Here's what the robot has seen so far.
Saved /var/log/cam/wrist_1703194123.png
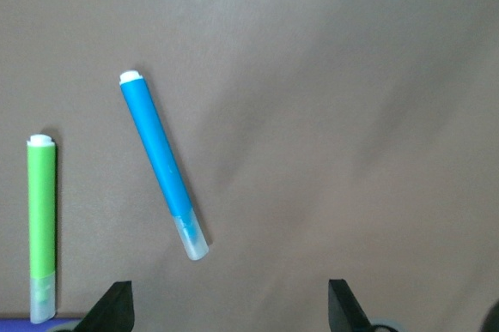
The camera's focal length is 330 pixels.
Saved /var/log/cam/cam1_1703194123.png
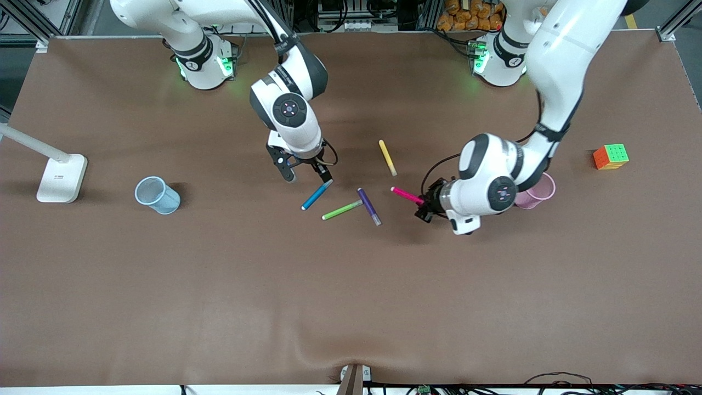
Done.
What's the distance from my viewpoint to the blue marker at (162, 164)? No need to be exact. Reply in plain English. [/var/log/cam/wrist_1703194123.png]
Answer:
Roughly 21 cm.
